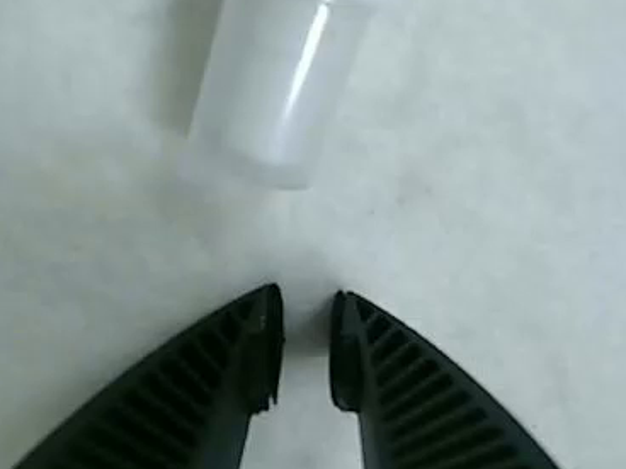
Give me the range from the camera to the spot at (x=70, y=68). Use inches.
4.8 in
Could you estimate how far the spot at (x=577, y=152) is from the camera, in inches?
5.7 in
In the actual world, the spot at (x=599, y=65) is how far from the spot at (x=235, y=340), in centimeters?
8.3 cm
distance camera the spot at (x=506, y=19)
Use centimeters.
13.3 cm
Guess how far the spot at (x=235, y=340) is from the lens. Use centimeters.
12.2 cm
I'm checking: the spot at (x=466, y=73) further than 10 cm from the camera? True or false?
true
